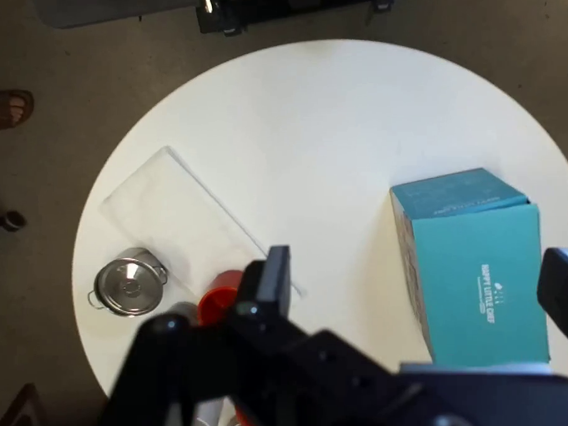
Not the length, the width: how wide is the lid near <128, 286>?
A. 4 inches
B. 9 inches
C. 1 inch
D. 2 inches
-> A
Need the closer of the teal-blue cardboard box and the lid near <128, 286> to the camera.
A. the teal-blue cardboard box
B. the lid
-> A
